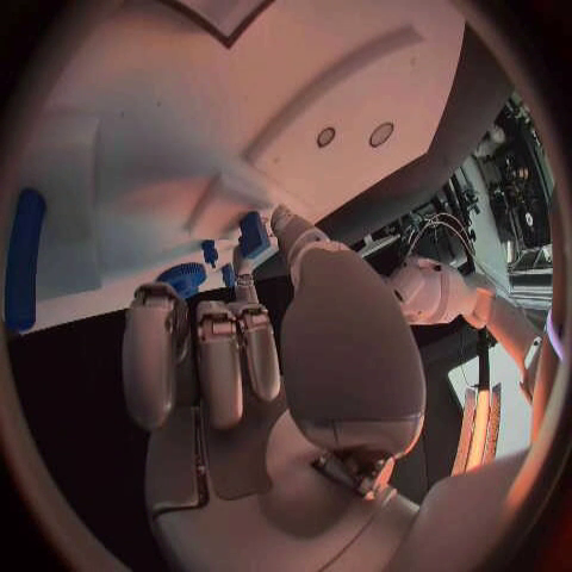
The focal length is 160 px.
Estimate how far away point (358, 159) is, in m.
0.108
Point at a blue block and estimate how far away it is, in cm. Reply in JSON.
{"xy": [253, 241], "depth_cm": 11.7}
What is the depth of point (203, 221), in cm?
10.0
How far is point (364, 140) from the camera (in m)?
0.087
